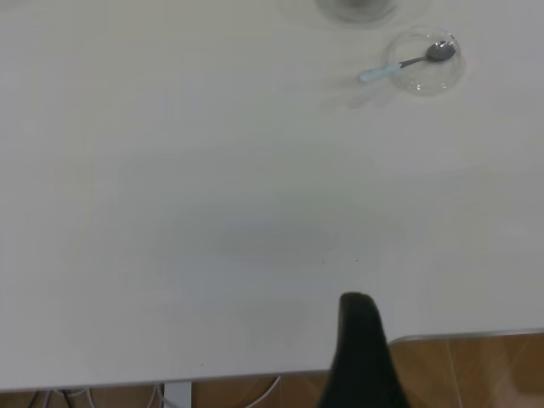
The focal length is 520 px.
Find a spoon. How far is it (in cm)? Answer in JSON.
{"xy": [440, 51], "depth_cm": 59.0}
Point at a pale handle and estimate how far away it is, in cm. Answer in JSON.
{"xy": [380, 72], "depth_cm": 57.9}
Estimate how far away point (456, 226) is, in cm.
50.5
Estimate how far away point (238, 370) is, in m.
0.450
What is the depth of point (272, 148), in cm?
54.4
